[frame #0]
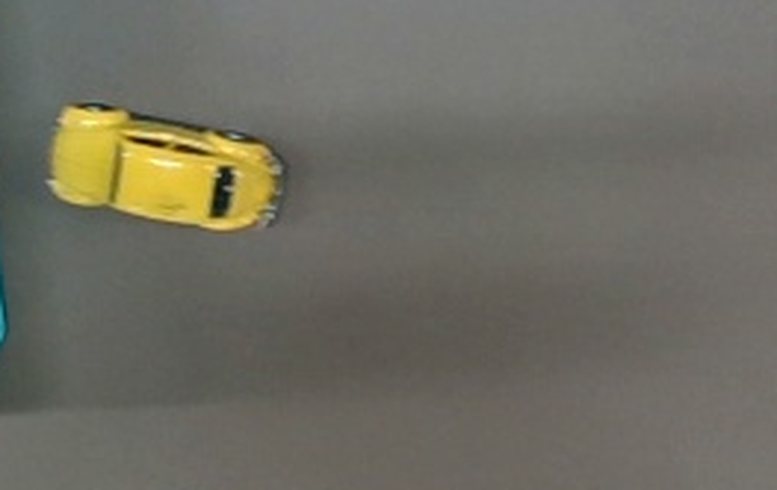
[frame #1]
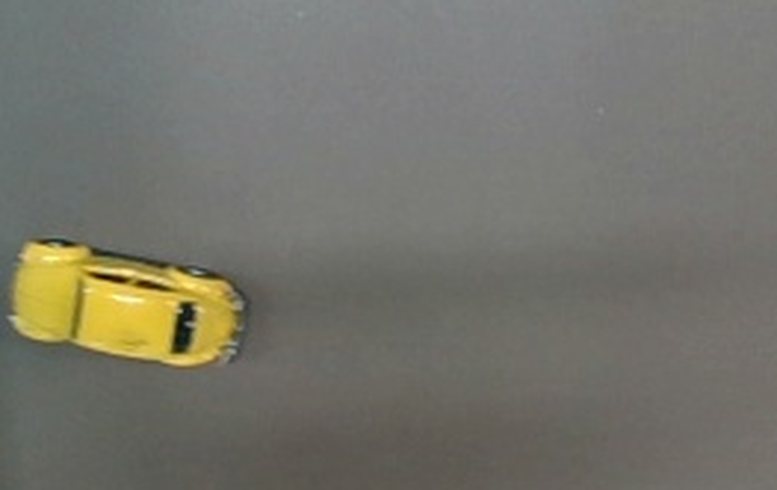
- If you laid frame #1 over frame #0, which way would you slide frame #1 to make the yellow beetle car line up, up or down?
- up
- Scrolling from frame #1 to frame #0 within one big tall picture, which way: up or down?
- down
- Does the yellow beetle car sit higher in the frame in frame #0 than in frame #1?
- yes
